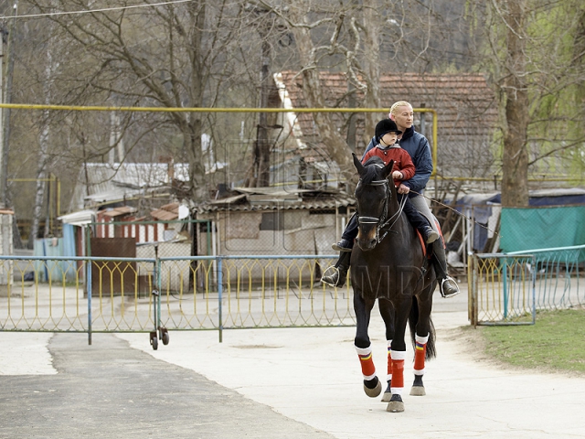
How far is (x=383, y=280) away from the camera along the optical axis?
7.17 metres

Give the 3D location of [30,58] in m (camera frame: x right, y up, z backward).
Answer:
(-8.36, 5.15, -27.51)

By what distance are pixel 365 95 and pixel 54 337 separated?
1014 centimetres

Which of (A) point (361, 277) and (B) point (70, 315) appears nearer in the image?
(A) point (361, 277)

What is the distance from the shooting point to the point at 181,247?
78.3ft

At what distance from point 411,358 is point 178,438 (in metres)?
5.72

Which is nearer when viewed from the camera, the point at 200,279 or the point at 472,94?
the point at 200,279

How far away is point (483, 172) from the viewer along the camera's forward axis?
92.5 ft

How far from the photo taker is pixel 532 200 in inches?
1029

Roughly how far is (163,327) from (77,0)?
14.3m

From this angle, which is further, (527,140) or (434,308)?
(527,140)

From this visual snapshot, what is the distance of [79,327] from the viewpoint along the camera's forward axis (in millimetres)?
15702

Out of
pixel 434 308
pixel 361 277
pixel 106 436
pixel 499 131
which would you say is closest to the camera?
pixel 106 436

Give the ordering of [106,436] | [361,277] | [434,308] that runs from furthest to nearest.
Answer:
[434,308] → [361,277] → [106,436]

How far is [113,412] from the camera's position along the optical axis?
267 inches

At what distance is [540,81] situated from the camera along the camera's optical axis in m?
21.9

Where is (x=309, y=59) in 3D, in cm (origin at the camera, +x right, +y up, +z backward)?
(40, 378, -2052)

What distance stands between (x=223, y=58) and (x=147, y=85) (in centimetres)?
312

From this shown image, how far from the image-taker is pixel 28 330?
40.8 feet

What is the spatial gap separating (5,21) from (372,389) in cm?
2322

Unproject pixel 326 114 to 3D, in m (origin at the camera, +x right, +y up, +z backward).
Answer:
(0.86, 2.64, -21.84)

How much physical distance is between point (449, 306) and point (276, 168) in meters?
12.5

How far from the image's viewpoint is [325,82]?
28.1 metres
